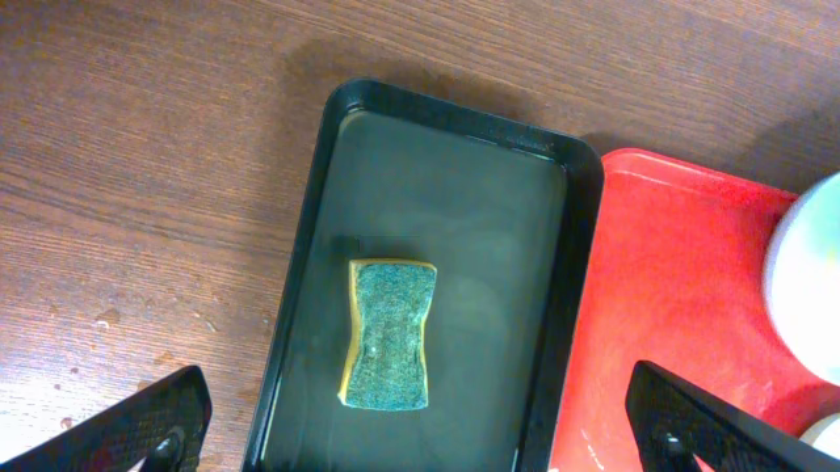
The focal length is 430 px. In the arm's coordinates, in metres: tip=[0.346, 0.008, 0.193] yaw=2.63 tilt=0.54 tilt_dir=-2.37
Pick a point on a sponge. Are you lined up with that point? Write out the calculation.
Sponge: pixel (391, 282)
Spot straight below the gripper: (370, 307)
Gap right in the image ≈ 0.013 m
Gap up in the image ≈ 0.016 m
Image right, in the arm's axes = (cos(yaw), sin(yaw)) = (cos(2.63), sin(2.63)) = (-0.872, 0.490)
Image up, in the arm's axes = (-sin(yaw), cos(yaw)) = (-0.490, -0.872)
Move = gap right * image right + gap up * image up = 0.013 * (-0.872, 0.490) + 0.016 * (-0.490, -0.872) = (-0.019, -0.008) m
New position = tip + move = (0.346, 0.008) + (-0.019, -0.008) = (0.327, 0.000) m
Length of the move = sqrt((-0.019)^2 + (-0.008)^2) = 0.021 m
Lined up (within 0.02 m)? 0.021 >= 0.02, so no
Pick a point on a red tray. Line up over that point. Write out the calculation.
Red tray: pixel (672, 303)
Spot straight below the gripper: (370, 307)
Gap right in the image ≈ 0.240 m
Gap up in the image ≈ -0.001 m
Image right, in the arm's axes = (cos(yaw), sin(yaw)) = (cos(2.63), sin(2.63)) = (-0.872, 0.490)
Image up, in the arm's axes = (-sin(yaw), cos(yaw)) = (-0.490, -0.872)
Move = gap right * image right + gap up * image up = 0.240 * (-0.872, 0.490) + (-0.001) * (-0.490, -0.872) = (-0.209, 0.118) m
New position = tip + move = (0.346, 0.008) + (-0.209, 0.118) = (0.137, 0.126) m
Length of the move = sqrt((-0.209)^2 + 0.118^2) = 0.240 m
Already lined up (within 0.02 m)? 0.240 >= 0.02, so no
